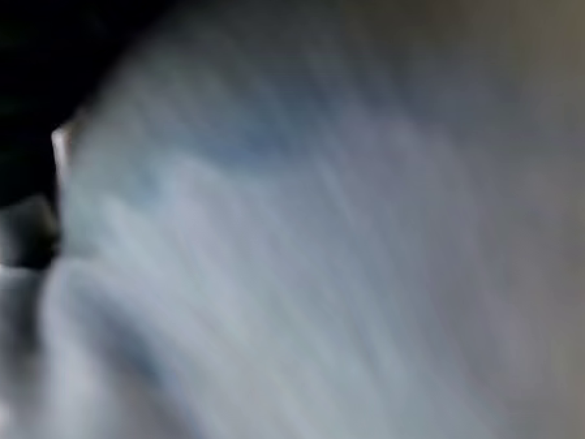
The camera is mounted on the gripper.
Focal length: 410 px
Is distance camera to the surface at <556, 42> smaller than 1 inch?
nope
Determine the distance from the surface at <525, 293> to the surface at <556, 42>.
Looks like 1.7 inches.
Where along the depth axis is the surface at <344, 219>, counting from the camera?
I'd estimate 3.2 inches.
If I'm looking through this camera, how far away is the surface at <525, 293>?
It's about 3.1 inches away.
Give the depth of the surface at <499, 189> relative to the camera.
I'd say 3.1 inches.
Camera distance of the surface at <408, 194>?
Roughly 3.1 inches from the viewpoint.
